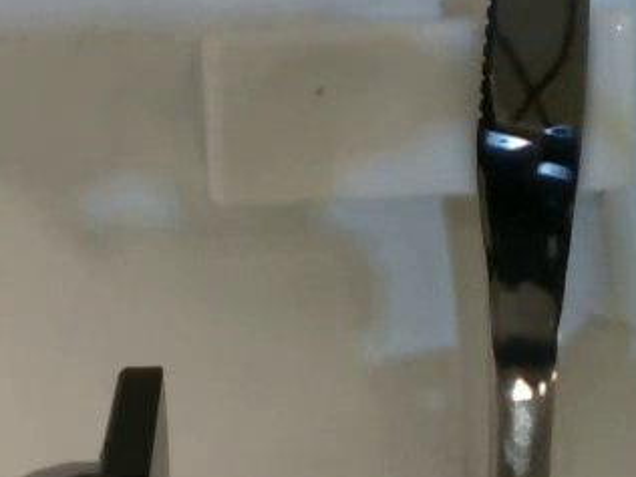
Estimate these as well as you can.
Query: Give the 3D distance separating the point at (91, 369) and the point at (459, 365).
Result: 7.2 centimetres
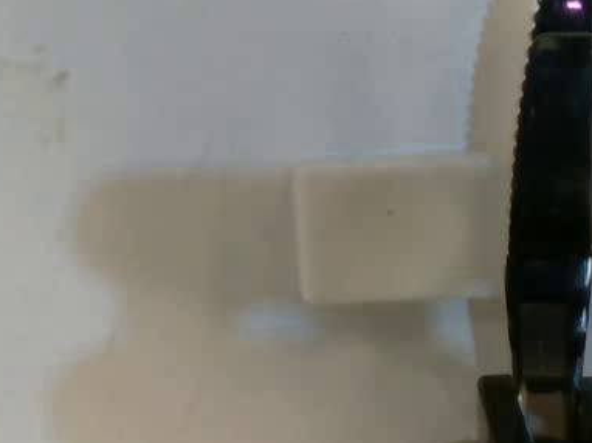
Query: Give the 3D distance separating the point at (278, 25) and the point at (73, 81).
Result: 4.9 centimetres
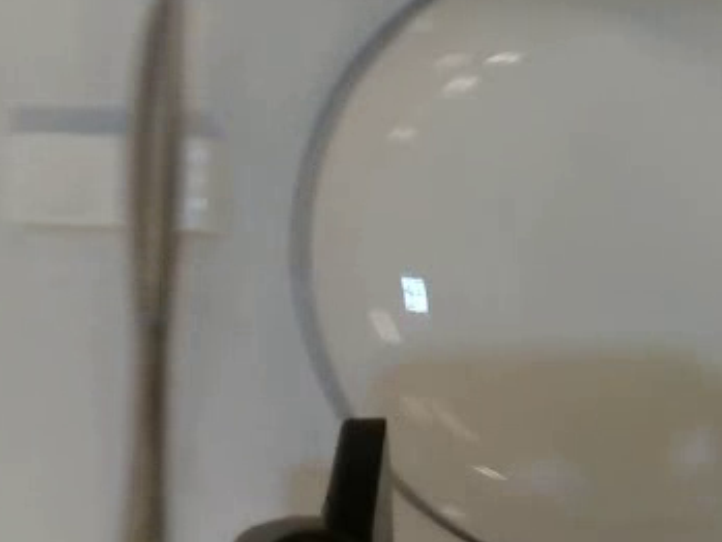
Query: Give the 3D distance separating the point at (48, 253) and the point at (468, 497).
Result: 16.8 centimetres
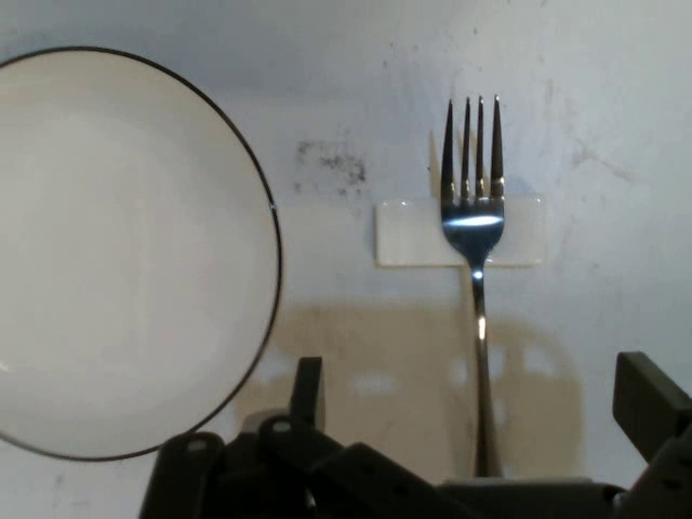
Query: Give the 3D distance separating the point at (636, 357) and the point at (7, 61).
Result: 28.5 centimetres
